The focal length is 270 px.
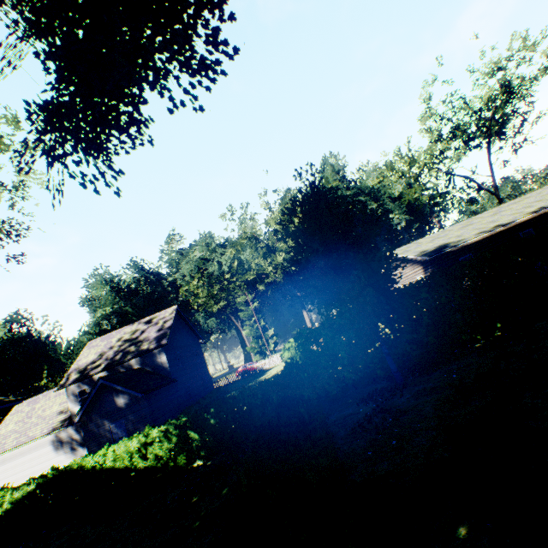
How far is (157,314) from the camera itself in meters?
32.1

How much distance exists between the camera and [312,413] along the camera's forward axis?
5773 mm

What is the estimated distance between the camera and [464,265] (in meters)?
11.6

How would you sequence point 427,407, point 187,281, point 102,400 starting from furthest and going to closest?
point 187,281 → point 102,400 → point 427,407

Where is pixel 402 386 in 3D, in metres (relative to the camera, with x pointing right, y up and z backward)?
(4.61, -4.05, -9.86)

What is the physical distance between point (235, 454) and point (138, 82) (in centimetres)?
1248

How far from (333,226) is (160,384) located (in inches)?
804

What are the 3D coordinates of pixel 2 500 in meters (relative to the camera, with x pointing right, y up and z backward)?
(-10.93, -9.11, -11.02)

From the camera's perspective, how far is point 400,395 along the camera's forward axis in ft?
29.5

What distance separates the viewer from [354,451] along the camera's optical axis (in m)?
6.79

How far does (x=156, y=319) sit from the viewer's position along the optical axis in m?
31.0

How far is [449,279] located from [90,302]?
7458cm

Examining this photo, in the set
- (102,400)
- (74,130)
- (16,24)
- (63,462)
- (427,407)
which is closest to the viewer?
(74,130)

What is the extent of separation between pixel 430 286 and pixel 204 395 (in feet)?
90.0

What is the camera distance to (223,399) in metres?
11.9

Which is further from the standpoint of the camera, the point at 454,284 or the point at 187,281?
the point at 187,281

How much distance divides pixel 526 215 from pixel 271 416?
80.1 ft

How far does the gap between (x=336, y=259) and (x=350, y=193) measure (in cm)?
5412

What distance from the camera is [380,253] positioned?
9.18m

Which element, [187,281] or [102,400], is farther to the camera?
[187,281]

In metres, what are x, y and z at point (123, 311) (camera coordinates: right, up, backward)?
(-32.65, -8.09, -59.53)

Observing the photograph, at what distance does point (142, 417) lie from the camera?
20.4 metres

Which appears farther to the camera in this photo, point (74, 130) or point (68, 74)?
point (68, 74)
